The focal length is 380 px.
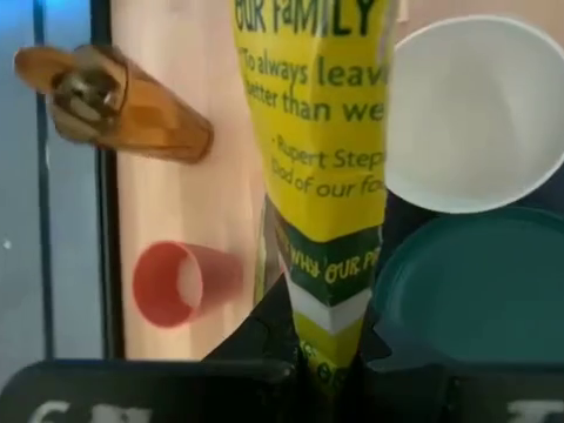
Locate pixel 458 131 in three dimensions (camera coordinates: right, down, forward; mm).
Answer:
(154, -70, 338)

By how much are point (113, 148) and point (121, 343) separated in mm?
264

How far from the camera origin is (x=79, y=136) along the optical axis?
0.320 metres

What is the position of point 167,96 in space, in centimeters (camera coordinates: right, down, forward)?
(-11.0, -11.0, 36.1)

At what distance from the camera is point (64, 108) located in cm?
31.7

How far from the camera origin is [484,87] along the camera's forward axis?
0.331 m

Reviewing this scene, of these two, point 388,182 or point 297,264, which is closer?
point 297,264

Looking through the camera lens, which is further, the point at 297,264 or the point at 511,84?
the point at 511,84

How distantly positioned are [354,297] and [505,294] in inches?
12.25

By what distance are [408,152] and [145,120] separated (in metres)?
0.238

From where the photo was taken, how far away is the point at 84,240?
1.753 feet

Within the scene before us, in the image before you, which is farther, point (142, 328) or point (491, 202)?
point (142, 328)

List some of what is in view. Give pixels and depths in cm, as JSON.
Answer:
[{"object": "small orange cup", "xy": [175, 283], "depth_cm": 39.8}]

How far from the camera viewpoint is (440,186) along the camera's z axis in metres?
0.334

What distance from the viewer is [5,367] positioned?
1.733 m

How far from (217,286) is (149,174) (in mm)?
204

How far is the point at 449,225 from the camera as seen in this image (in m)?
0.328

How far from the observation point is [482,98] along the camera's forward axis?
0.332 meters
